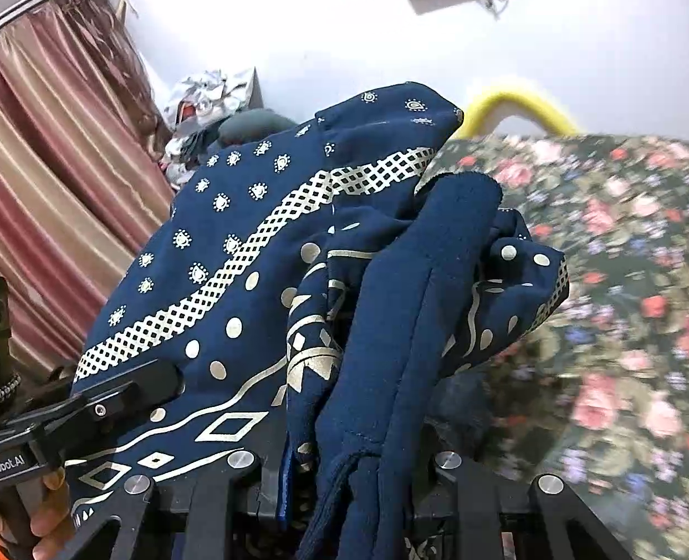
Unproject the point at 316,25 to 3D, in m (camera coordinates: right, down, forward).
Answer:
(-0.104, -1.013, 1.075)

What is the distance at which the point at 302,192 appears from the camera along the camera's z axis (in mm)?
141

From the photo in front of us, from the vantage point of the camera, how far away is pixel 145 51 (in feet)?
4.824

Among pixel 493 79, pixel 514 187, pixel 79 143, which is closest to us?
pixel 514 187

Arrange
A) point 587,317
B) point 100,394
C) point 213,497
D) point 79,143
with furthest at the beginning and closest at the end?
point 79,143
point 587,317
point 100,394
point 213,497

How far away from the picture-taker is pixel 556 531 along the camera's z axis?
1.76 inches

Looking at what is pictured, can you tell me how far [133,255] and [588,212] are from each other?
179.2 centimetres

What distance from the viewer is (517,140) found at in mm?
471

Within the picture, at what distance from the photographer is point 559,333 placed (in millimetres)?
284

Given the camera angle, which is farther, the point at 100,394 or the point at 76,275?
the point at 76,275

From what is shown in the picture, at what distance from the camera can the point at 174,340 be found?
0.131 metres

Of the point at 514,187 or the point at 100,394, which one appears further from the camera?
the point at 514,187

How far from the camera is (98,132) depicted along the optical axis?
129.3 centimetres

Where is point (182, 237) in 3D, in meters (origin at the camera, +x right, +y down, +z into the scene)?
(-0.075, -0.021, 0.145)

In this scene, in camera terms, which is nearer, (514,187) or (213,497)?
(213,497)

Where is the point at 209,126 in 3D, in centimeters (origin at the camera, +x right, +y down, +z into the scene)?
(-58.8, -69.1, 132.9)

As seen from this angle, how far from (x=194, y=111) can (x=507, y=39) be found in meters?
1.325

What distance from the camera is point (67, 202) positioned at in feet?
4.022

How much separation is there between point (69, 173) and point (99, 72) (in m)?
0.620

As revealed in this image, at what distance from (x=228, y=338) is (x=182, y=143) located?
5.492ft

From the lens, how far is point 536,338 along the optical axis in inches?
11.68

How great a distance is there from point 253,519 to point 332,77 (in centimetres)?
149.3

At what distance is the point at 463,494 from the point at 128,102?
213.4 centimetres
